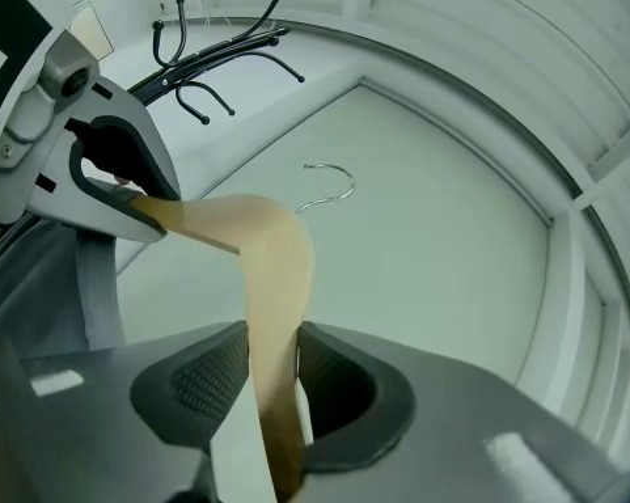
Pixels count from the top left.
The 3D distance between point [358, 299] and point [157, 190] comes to 64.6cm.
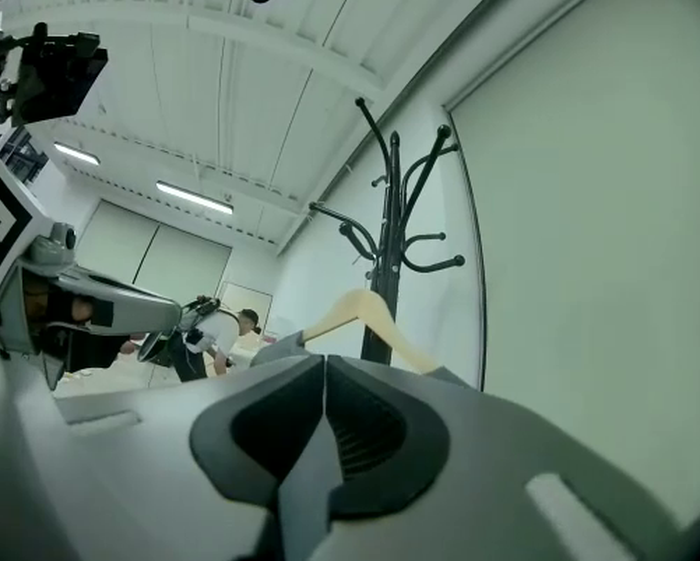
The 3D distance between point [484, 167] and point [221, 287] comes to 422.8cm.
